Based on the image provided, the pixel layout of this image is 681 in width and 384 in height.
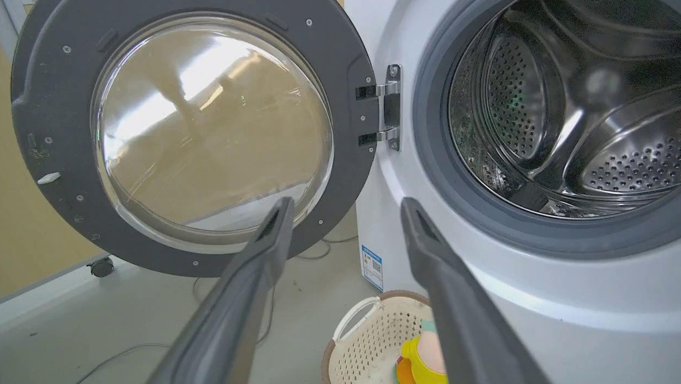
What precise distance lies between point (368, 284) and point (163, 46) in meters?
0.680

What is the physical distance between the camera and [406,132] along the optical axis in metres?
0.452

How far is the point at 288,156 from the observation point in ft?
1.285

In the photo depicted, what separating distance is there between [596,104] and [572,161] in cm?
12.8

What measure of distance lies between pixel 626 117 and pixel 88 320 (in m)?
1.357

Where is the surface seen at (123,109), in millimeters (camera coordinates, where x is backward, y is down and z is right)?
(-306, -96, -254)

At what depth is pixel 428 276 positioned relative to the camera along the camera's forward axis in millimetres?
81

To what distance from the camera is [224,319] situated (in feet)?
0.208

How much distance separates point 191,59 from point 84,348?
774 millimetres

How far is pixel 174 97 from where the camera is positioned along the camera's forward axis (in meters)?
0.316

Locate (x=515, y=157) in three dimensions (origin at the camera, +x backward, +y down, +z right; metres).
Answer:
(-0.674, -0.089, 0.447)

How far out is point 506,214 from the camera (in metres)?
0.392

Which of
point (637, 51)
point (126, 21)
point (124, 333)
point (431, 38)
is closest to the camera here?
point (126, 21)

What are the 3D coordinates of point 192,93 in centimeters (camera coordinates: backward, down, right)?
(-32.0, -11.9, -17.9)

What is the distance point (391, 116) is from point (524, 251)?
28.3 centimetres

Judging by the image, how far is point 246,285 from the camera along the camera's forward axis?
2.89 inches

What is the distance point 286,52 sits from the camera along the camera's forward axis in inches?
13.30

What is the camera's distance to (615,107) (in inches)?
19.53

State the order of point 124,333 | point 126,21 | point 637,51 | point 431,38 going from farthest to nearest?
point 124,333
point 637,51
point 431,38
point 126,21

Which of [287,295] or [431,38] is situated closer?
[431,38]

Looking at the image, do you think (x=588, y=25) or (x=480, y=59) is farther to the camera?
(x=480, y=59)

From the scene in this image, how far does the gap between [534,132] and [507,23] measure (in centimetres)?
26.0

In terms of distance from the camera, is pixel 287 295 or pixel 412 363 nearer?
pixel 412 363
